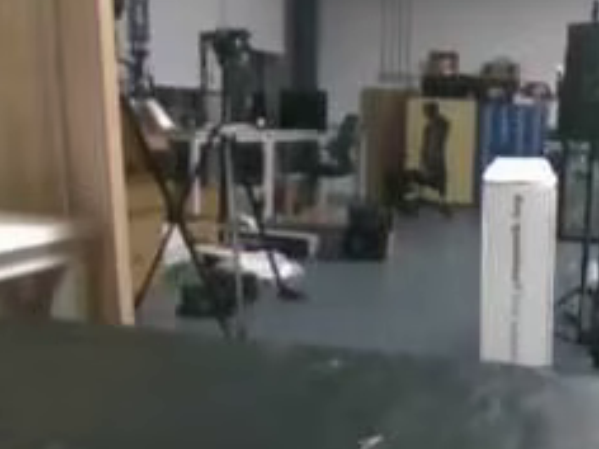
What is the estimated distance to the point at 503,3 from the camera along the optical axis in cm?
729.7

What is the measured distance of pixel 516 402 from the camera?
1.826 feet

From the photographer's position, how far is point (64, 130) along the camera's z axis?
1.74 m

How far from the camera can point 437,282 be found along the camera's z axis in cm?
467.9

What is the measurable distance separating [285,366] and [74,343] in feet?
0.57

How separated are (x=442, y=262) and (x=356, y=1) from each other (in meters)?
3.33

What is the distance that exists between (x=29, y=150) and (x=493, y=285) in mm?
966

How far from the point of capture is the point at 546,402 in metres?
0.55

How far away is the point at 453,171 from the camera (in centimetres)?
754.0

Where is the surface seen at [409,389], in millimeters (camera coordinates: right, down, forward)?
(78, 117, 588)

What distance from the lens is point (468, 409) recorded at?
0.55m

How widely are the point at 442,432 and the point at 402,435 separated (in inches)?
1.00

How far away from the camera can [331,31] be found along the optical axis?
777.2cm

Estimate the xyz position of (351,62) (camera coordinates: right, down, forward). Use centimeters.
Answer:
(49.6, -146.2, 772.6)

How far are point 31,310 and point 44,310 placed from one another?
1.8 cm

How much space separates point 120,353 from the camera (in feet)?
2.26

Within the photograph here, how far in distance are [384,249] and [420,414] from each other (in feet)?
16.08

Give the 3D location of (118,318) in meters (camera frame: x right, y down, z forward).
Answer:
(-0.265, 0.145, 1.371)
